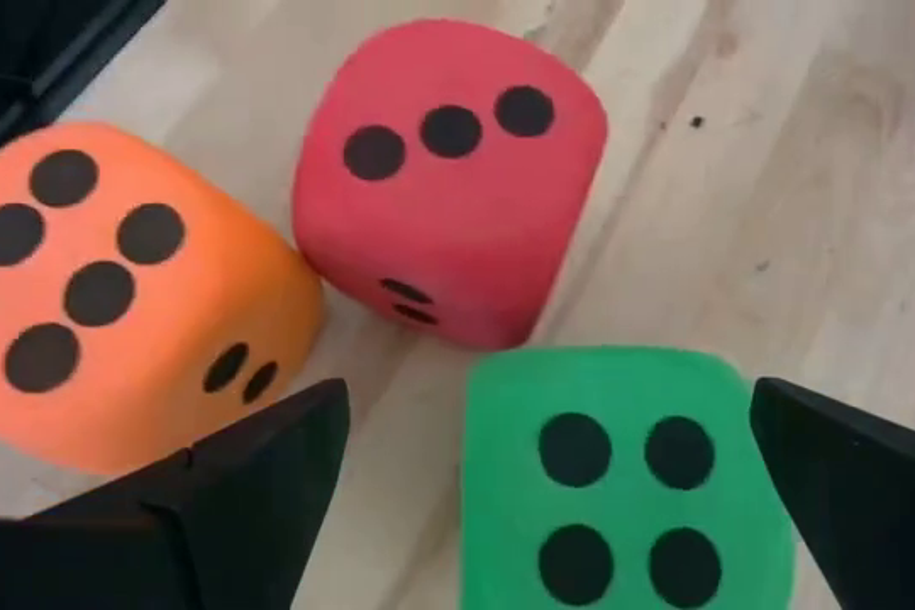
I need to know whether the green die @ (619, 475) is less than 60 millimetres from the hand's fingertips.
Yes.

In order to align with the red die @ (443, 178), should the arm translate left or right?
Left.

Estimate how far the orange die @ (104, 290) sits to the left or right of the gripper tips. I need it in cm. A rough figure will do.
10 centimetres to the left.

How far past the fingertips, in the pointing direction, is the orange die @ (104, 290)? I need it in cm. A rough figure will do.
Around 2 centimetres.

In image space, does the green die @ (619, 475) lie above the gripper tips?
No.

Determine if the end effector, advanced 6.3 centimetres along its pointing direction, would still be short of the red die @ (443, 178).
No.

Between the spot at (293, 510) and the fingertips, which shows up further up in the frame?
The fingertips.

